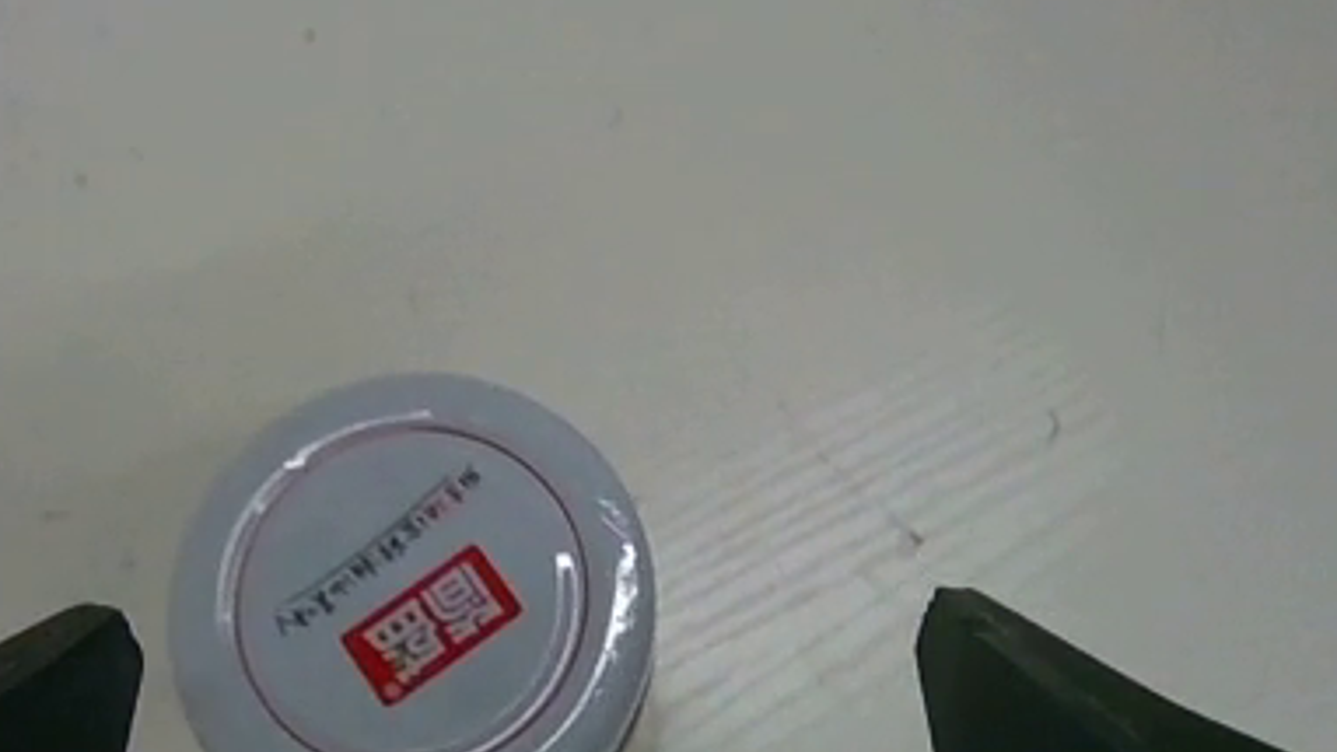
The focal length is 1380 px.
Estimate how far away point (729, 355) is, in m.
0.283
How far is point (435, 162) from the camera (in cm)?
30.2
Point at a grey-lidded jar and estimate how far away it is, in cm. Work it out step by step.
Position in the image: (411, 631)
Endpoints: (173, 620), (652, 620)
Size in pixels = 652 − 173 = 479 px
Real size ≈ 6.0 cm
Depth = focal length × real size ÷ size in pixels = 1380 × 6.0 ÷ 479 = 17.3 cm
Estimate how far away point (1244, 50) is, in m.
0.304
